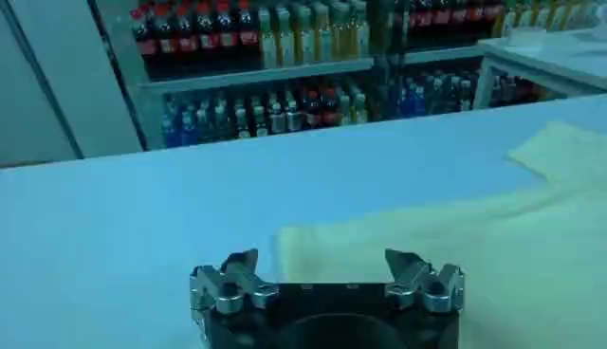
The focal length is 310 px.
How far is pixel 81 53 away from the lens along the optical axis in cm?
198.1

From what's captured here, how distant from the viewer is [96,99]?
2.079 metres
